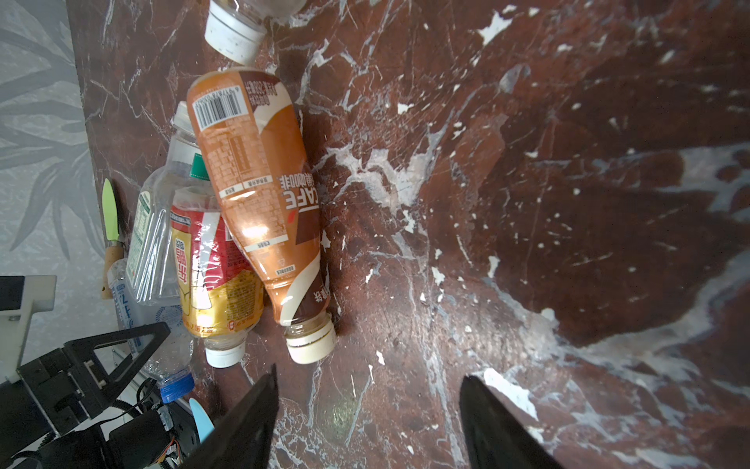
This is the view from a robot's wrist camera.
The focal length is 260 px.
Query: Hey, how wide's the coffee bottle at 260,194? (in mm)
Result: 52 millimetres.
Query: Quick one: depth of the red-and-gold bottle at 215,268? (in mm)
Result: 182 millimetres.
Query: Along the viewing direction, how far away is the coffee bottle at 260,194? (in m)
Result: 0.142 metres.
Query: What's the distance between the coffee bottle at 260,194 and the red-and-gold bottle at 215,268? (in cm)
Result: 7.4 centimetres.
